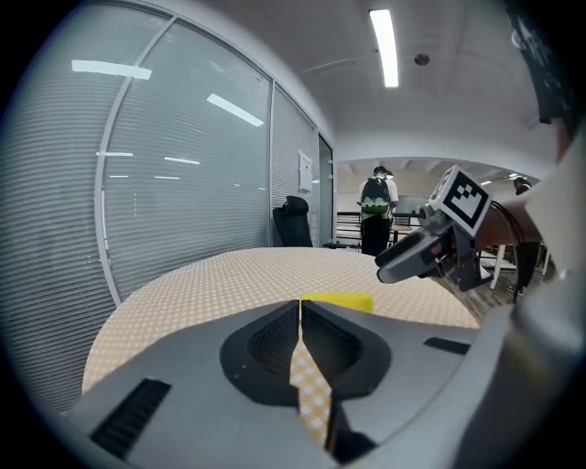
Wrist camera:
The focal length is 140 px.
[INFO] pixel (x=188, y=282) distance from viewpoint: 392 mm
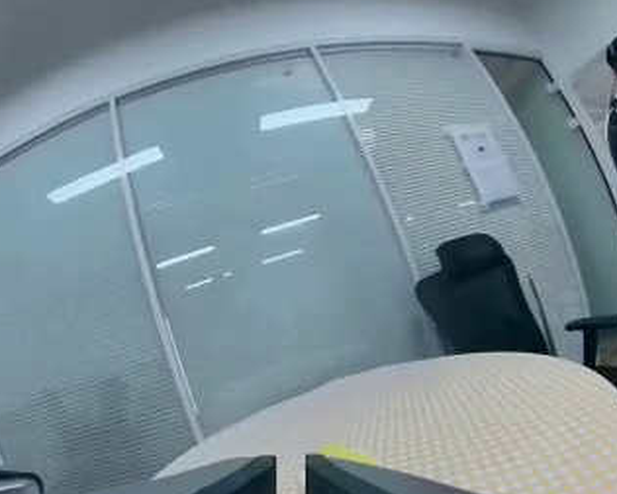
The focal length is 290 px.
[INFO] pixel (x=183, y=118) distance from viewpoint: 1347 mm
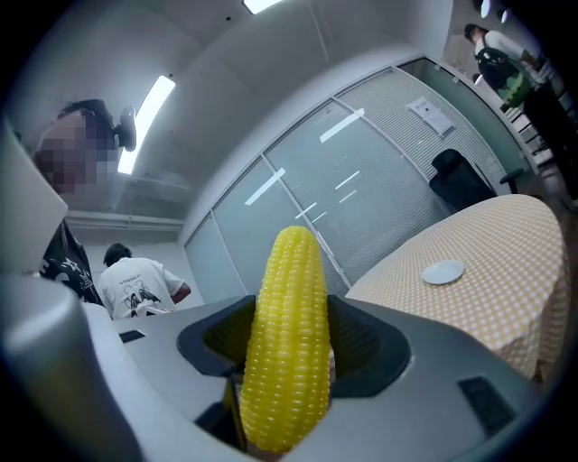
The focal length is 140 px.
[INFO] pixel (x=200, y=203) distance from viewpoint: 1938 mm
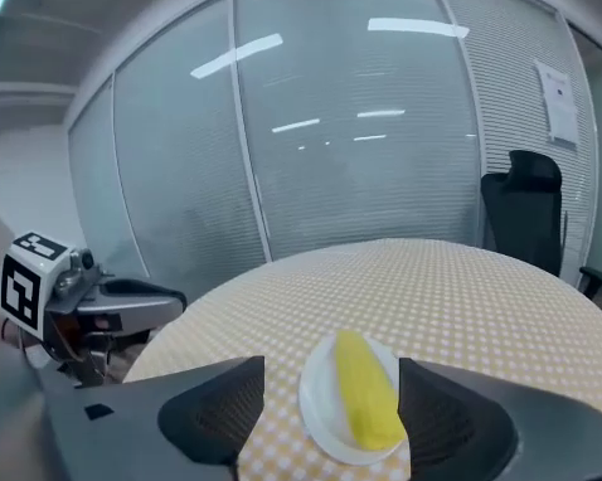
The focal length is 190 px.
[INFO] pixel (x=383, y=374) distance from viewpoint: 159 mm
